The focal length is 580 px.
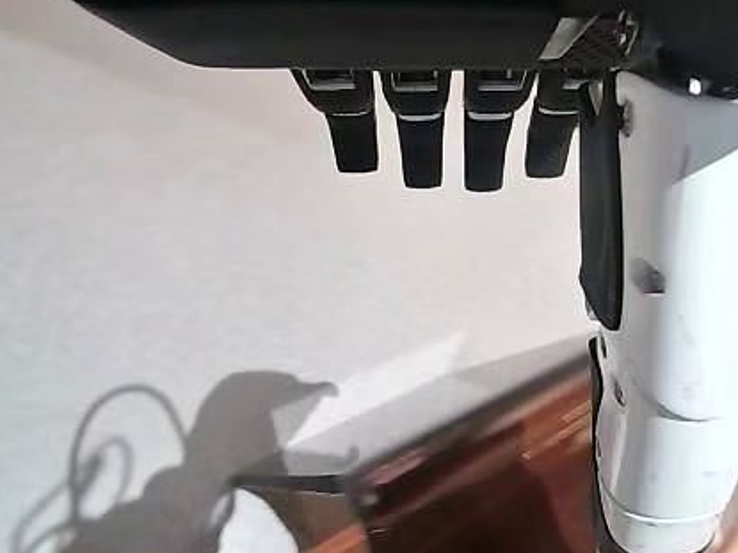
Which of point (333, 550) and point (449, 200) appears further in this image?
point (449, 200)

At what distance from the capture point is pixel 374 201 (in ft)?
2.682

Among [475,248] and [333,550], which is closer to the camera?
[333,550]

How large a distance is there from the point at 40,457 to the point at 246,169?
38.1 cm

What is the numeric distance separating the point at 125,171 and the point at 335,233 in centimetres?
25.4

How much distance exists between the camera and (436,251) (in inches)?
31.85

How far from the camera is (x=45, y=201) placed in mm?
685

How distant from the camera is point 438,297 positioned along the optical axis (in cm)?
77.4

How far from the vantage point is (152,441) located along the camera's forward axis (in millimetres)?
606

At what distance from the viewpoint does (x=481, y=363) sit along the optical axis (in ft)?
2.456

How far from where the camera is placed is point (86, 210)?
692mm

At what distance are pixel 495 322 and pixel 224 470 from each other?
0.373 metres

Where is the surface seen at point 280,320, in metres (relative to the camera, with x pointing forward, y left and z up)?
(0.697, 0.099, -0.050)

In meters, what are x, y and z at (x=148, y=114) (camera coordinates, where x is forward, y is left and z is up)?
(0.775, 0.278, 0.209)

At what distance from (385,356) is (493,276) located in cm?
21.0

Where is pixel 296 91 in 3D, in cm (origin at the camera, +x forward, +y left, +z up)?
(87.0, 10.8, 27.8)

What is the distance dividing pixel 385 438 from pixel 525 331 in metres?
0.252

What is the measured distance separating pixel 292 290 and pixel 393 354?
0.145m

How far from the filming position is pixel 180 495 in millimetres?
592

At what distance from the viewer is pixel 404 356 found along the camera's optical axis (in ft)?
2.369
